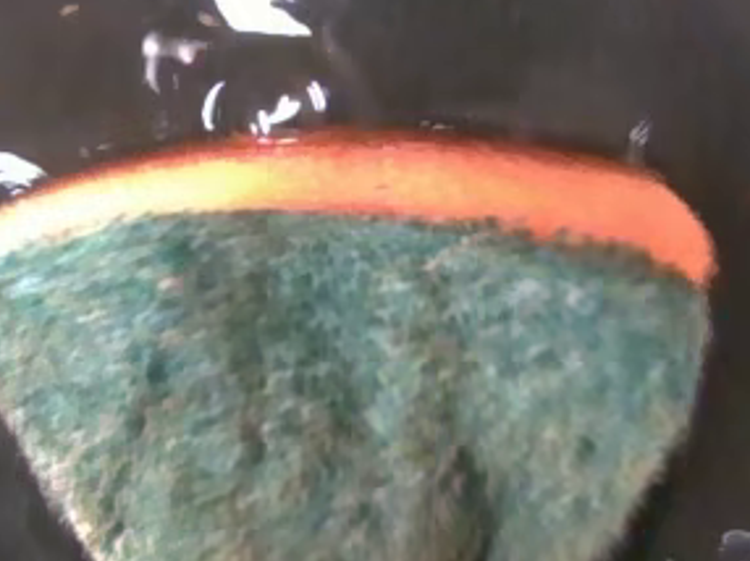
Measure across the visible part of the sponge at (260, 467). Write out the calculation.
Physical span ≈ 5.8 cm
Endpoints: (32, 467), (659, 467)
Span in the image = 659 - 32 = 627 px
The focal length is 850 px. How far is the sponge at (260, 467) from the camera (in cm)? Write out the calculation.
Depth = focal length × physical span / span in the image = 850 × 5.8 / 627 = 7.9 cm
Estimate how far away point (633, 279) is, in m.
0.076
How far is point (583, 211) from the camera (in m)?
0.075
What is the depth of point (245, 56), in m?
0.076
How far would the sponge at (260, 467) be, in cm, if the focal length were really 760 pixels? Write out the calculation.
Depth = focal length × physical span / span in the image = 760 × 5.8 / 627 = 7.0 cm
